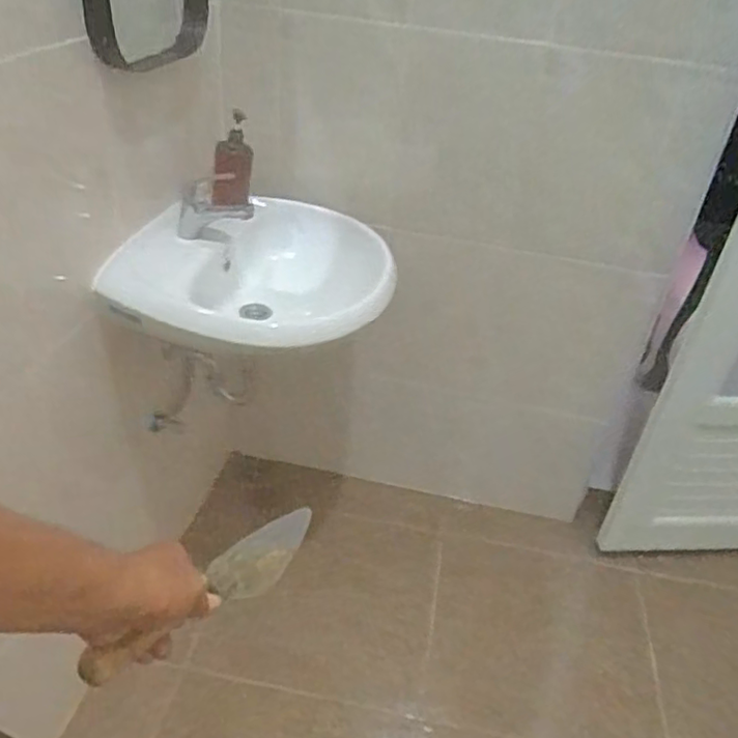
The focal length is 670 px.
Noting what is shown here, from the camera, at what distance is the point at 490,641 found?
5.014ft

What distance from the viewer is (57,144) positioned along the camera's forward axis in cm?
111.9

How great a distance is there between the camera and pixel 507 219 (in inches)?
59.60

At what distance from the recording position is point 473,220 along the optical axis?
1514 millimetres

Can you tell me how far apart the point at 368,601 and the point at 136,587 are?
1.169 meters

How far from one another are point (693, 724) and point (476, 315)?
98.5 centimetres

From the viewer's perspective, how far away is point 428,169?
1.471 meters

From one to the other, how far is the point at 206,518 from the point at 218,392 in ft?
1.520

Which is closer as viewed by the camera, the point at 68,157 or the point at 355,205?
the point at 68,157

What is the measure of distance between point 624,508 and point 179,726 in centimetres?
111.6

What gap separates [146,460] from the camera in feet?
4.859

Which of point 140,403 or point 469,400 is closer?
point 140,403

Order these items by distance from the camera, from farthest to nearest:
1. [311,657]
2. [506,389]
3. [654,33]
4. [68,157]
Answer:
[506,389] > [311,657] > [654,33] > [68,157]

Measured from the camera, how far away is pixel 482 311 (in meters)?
1.618

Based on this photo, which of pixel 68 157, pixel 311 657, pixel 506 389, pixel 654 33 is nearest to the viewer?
pixel 68 157

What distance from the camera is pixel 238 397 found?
4.713 feet

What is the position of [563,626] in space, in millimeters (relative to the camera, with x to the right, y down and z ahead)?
(456, 604, 1563)

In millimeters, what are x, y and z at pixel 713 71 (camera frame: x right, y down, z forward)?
(664, -574, 1283)

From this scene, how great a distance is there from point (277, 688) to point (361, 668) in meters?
0.181

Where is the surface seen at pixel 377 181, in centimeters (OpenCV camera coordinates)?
(2.0, -42.3, 150.5)

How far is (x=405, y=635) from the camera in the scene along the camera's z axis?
150.2 centimetres

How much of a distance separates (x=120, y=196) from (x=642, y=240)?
1104 mm

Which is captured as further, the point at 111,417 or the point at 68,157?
the point at 111,417
